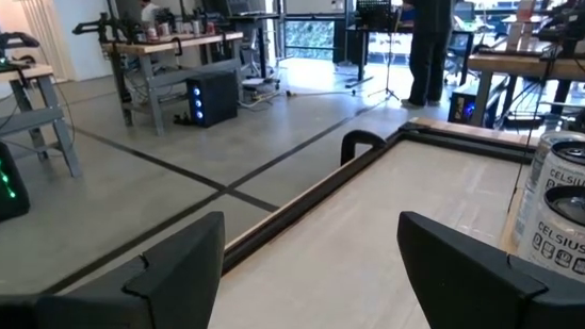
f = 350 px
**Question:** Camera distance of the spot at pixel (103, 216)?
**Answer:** I'd say 77.7 in.

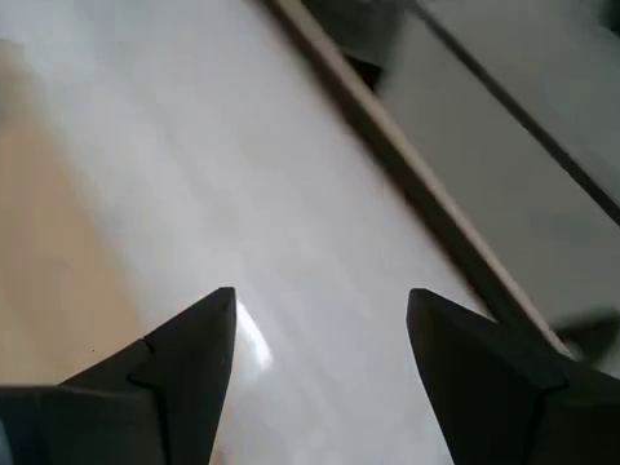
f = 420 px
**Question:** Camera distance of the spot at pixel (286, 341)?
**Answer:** I'd say 13.7 in.

